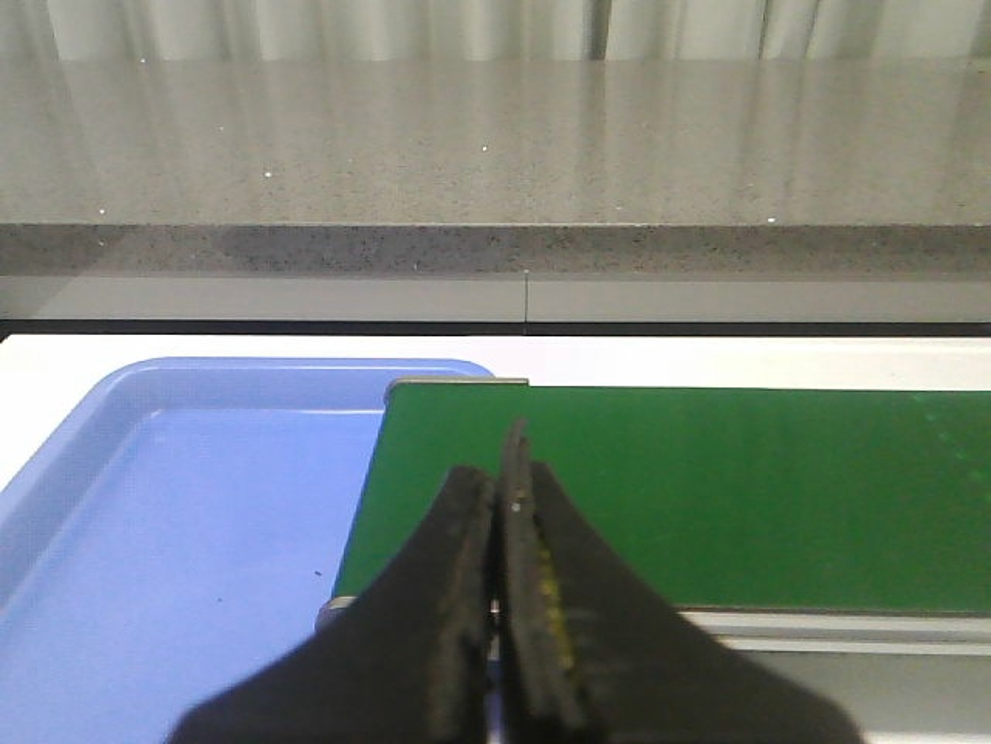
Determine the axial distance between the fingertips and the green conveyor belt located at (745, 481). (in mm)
207
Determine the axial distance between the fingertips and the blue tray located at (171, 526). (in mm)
262
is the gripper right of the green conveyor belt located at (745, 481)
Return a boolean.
False
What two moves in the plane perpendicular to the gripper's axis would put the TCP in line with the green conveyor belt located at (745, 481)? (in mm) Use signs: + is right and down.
(117, 111)
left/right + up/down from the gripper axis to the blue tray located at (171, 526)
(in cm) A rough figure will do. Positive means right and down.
(-17, 17)
